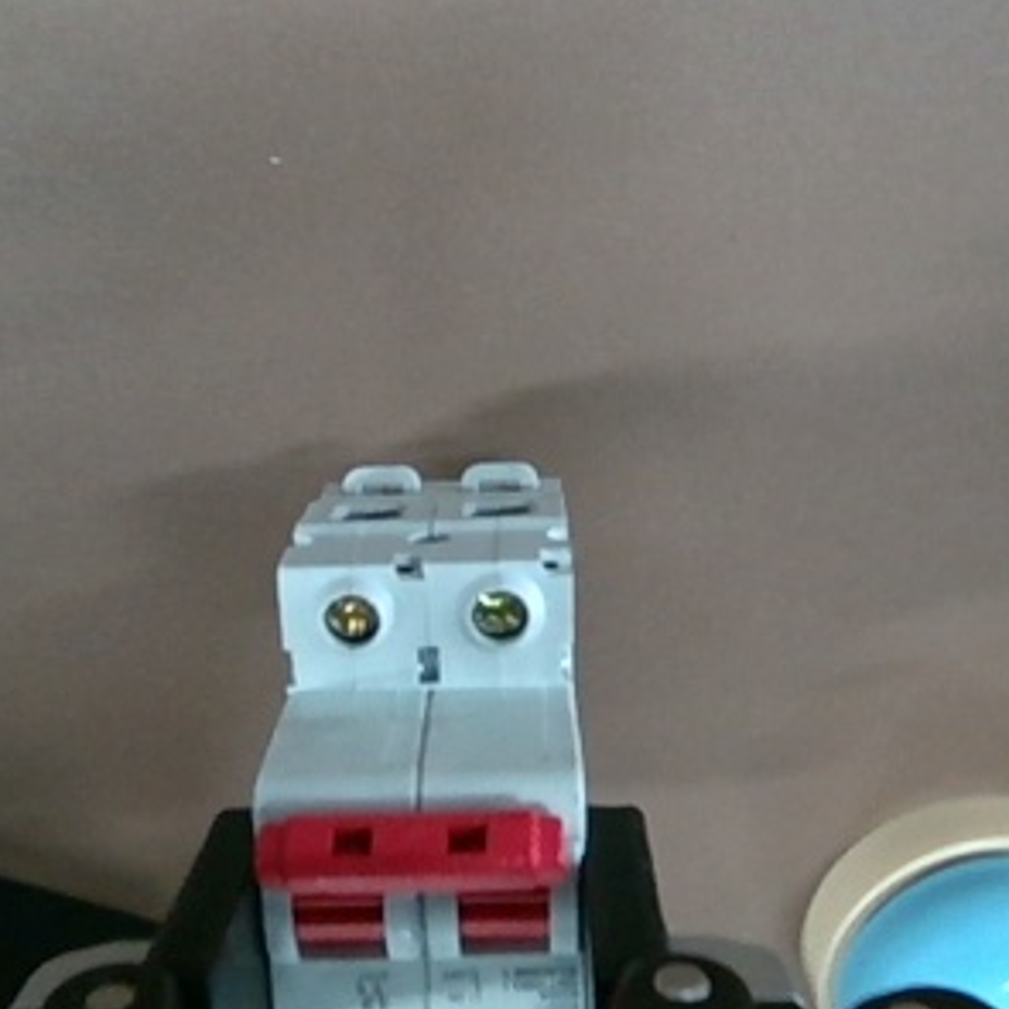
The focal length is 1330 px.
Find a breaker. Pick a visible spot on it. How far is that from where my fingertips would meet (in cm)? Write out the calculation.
Where the fingertips would meet: pixel (426, 877), depth ~ 16.4 cm
Breaker: pixel (418, 791), depth ~ 14.1 cm
Ahead = object depth - fingertip depth = 14.1 - 16.4 = -2.3 cm
Right of the fingertips ~ 0.1 cm
Down from the fingertips ~ -1.7 cm
Distance = sqrt(ahead**2 + right**2 + down**2) = sqrt((-2.3)**2 + 0.1**2 + (-1.7)**2) = 2.9 cm
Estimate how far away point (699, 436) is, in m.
0.222
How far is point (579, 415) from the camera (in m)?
0.221
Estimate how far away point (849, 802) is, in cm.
24.7
